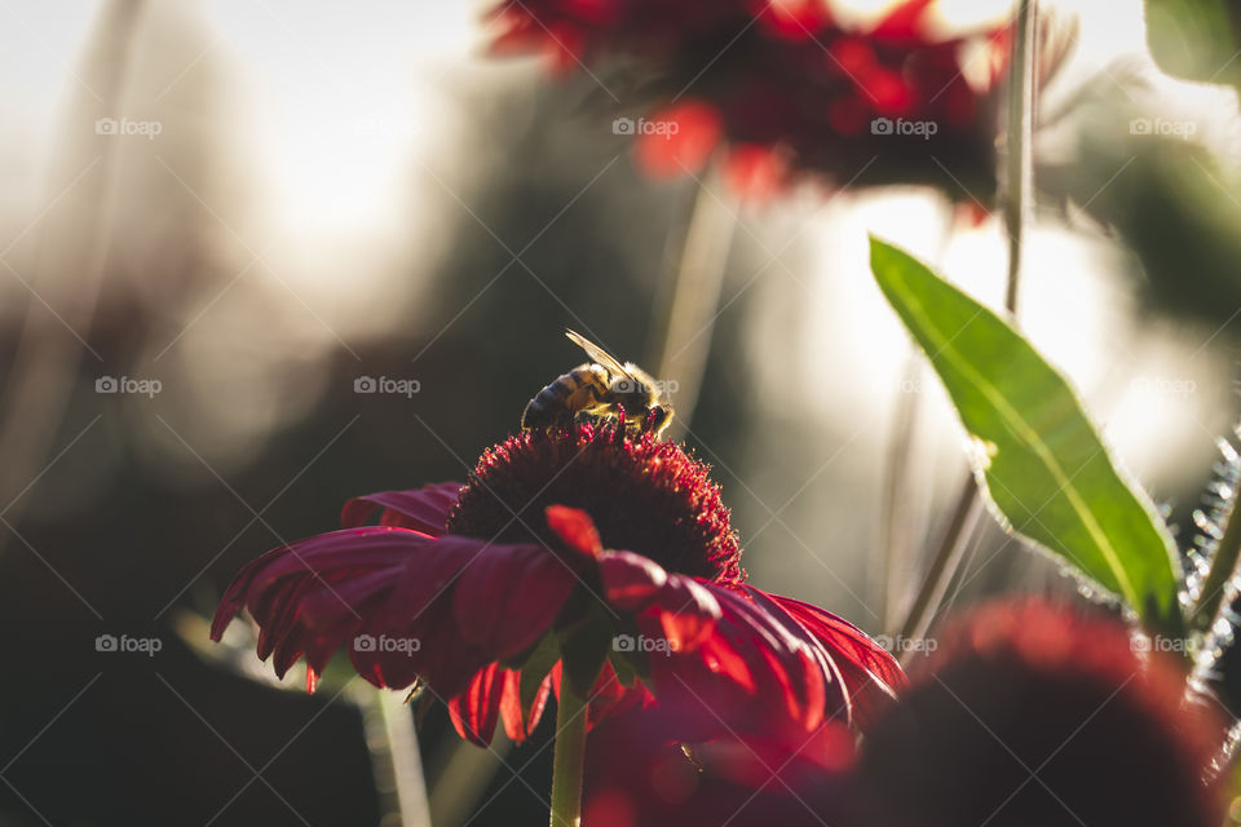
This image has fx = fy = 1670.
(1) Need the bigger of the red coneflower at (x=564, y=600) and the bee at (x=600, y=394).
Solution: The red coneflower.
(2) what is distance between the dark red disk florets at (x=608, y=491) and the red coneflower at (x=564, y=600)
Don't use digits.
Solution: One inch.
